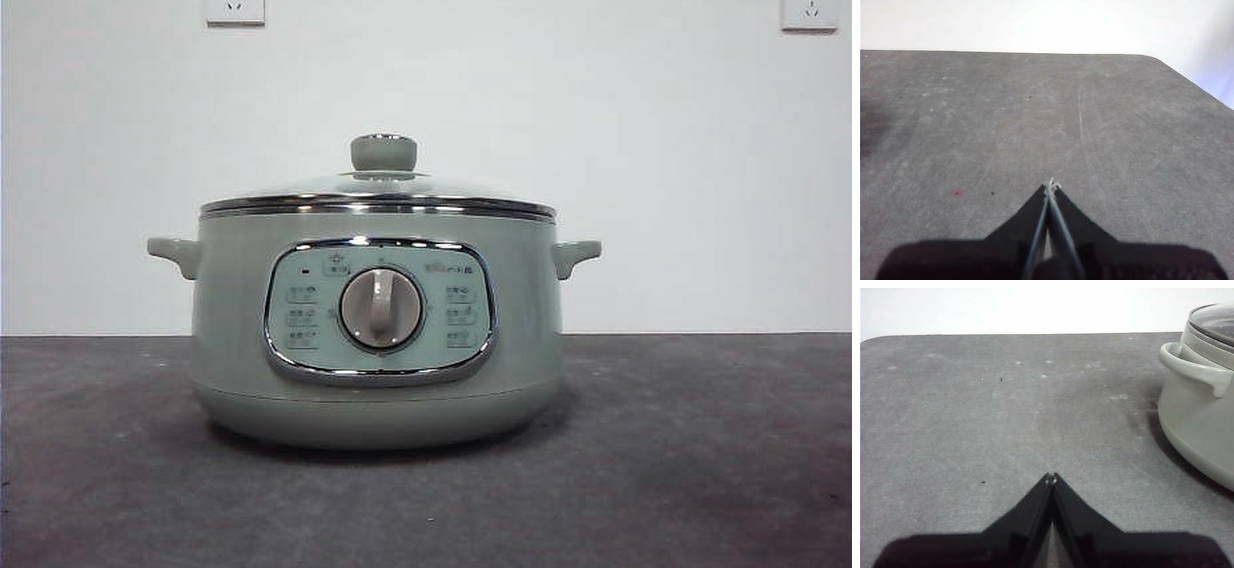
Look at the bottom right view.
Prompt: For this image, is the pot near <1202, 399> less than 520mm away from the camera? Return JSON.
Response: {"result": true}

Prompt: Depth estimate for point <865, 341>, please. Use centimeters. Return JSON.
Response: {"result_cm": 64.2}

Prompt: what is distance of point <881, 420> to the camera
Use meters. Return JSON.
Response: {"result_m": 0.359}

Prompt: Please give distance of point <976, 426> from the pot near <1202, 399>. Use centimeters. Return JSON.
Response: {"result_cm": 26.1}

